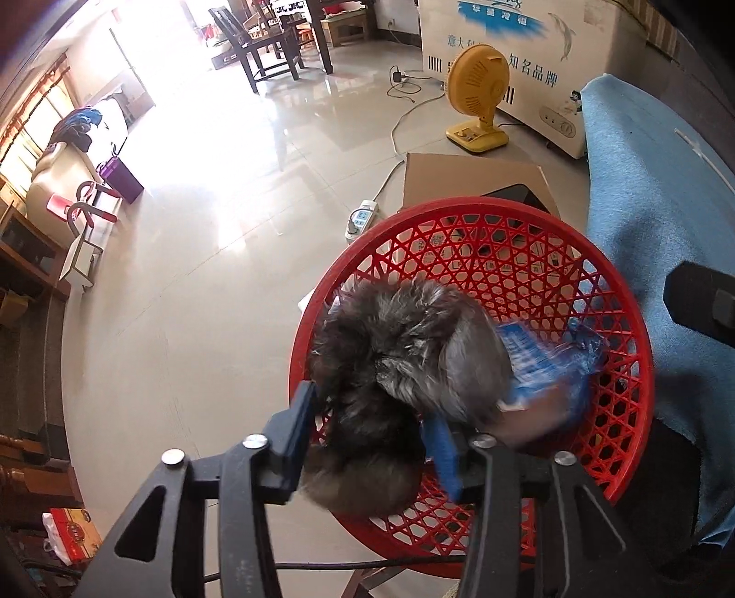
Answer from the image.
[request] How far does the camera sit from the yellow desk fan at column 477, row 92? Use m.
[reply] 0.732
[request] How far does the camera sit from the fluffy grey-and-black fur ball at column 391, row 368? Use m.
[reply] 0.103
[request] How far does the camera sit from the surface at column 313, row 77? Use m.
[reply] 1.516
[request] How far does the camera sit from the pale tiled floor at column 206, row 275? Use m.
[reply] 0.914
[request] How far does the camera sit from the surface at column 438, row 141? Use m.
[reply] 0.980
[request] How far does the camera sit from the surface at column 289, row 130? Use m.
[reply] 1.210
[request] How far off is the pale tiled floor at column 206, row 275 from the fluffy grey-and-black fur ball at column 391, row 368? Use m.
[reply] 1.022
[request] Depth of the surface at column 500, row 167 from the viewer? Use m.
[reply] 0.346
